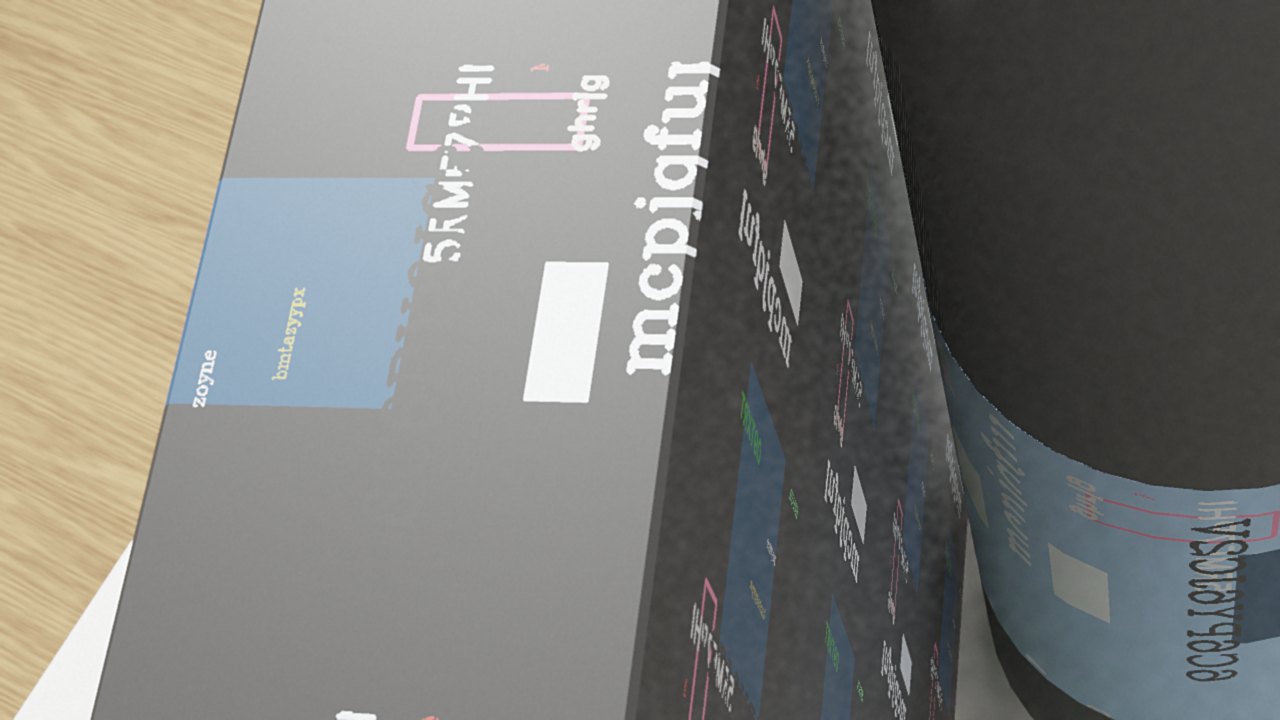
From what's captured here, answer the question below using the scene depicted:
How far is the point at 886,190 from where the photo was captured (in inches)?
13.93

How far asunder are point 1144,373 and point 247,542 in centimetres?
13.6

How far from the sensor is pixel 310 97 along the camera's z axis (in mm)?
235

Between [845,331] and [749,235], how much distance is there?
0.239 feet

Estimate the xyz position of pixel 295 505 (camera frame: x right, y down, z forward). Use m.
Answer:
(-0.033, 0.014, 0.213)

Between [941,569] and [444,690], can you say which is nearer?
[444,690]

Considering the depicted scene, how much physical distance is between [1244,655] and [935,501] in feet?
0.229

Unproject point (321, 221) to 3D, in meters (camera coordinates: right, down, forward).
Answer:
(-0.032, -0.014, 0.227)

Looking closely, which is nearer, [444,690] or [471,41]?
[444,690]

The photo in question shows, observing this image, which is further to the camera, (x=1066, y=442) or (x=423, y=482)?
(x=1066, y=442)

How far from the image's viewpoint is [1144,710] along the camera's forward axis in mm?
420

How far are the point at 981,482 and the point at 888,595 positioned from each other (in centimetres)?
2.8

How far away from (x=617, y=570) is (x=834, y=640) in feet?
0.368

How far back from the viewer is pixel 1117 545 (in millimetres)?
354

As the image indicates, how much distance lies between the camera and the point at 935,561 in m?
0.435

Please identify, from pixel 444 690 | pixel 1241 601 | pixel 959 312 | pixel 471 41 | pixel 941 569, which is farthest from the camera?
pixel 941 569

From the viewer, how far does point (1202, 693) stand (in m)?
0.404

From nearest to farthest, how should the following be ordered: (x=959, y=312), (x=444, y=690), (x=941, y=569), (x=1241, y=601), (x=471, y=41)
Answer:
(x=444, y=690), (x=471, y=41), (x=959, y=312), (x=1241, y=601), (x=941, y=569)

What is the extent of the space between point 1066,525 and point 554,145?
0.159m

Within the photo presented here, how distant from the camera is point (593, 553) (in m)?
0.204

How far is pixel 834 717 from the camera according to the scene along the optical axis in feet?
1.019

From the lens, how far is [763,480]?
25.5 cm

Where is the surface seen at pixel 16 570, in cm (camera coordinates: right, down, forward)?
(-39.1, 13.2, 141.3)
